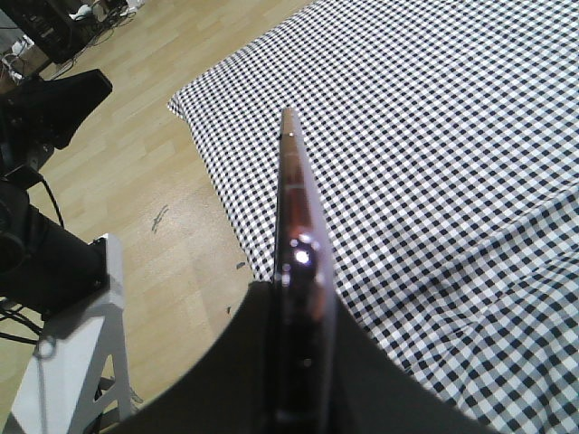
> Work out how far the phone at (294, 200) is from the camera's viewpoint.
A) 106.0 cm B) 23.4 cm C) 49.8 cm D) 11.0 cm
D) 11.0 cm
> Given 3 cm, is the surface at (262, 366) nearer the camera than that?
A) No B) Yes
A) No
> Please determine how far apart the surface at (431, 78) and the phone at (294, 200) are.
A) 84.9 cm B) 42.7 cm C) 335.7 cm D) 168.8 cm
A) 84.9 cm
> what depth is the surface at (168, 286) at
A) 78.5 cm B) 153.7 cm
B) 153.7 cm
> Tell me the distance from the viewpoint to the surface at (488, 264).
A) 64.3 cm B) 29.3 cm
A) 64.3 cm
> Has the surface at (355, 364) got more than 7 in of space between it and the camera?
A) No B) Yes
A) No
